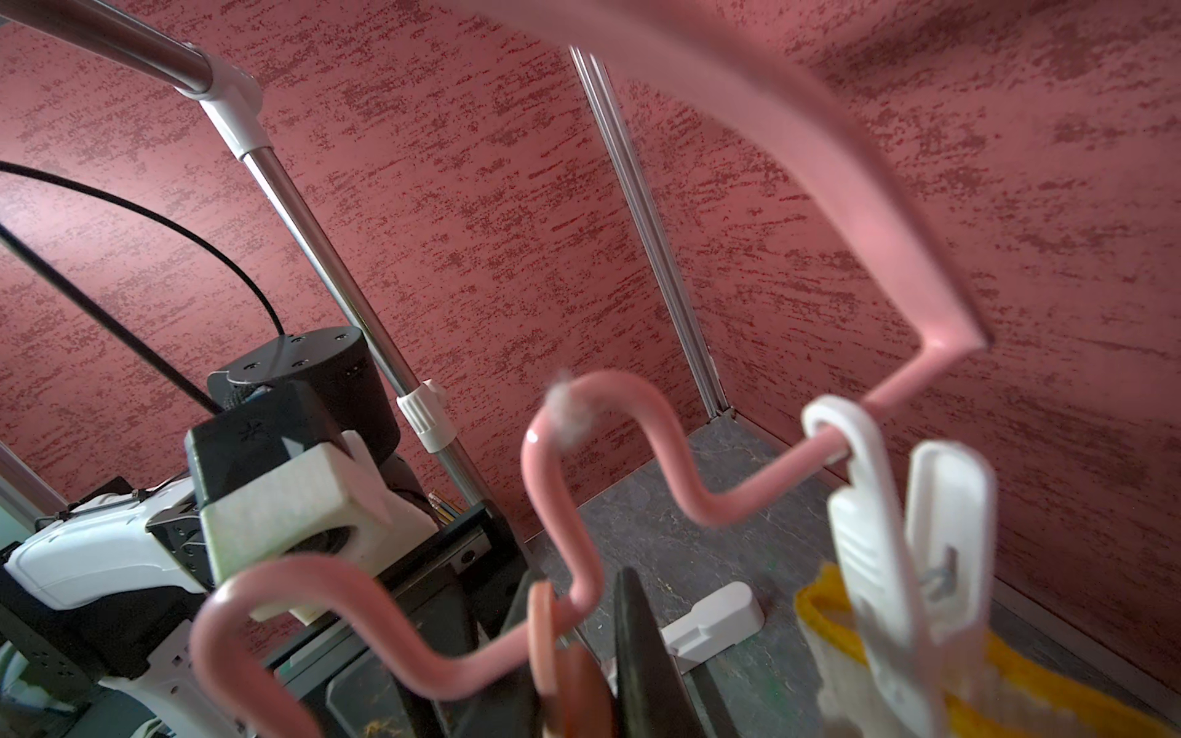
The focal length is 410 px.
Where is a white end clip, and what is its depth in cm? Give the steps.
Pixel: (424, 403)
Opposite edges: (416, 389), (449, 443)
Size in pixels = sqrt((449 - 416)**2 + (443 - 389)**2) = 63 px
Physical size ~ 5.0 cm
Distance from the camera = focal length * physical size / size in pixels = 410 * 5.0 / 63 = 32.5 cm
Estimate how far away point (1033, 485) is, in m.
0.341
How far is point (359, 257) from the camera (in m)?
0.657
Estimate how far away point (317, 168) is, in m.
0.615
